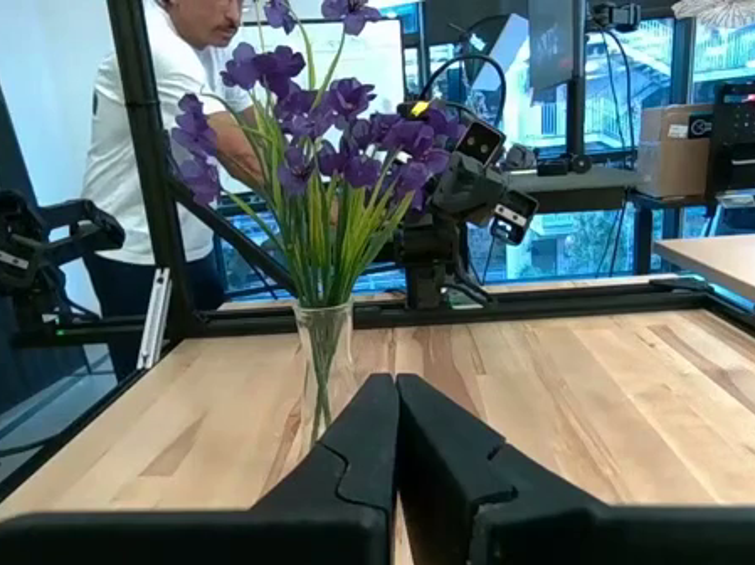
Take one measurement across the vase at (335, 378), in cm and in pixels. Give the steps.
Physical size ~ 4.1 cm
Opposite edges: (304, 380), (355, 377)
Apparent size = sqrt((355 - 304)**2 + (380 - 377)**2) = 51 px
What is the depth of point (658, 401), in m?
0.500
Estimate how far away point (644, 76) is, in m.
3.065
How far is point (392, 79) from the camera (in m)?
3.095
